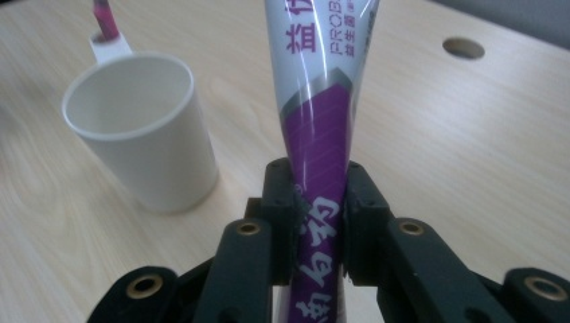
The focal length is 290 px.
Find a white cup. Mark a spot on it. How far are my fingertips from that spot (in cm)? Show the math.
Where the fingertips would meet: pixel (307, 178), depth ~ 11.2 cm
White cup: pixel (131, 104), depth ~ 21.2 cm
Forward = object depth - fingertip depth = 21.2 - 11.2 = 10.0 cm
Right of the fingertips ~ -12.1 cm
Down from the fingertips ~ -4.8 cm
Distance = sqrt(forward**2 + right**2 + down**2) = sqrt(10.0**2 + (-12.1)**2 + (-4.8)**2) = 16.4 cm
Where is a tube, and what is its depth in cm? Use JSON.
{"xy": [319, 30], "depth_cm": 7.9}
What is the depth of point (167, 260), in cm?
21.3
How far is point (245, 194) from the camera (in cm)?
24.5
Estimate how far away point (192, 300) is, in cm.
6.4
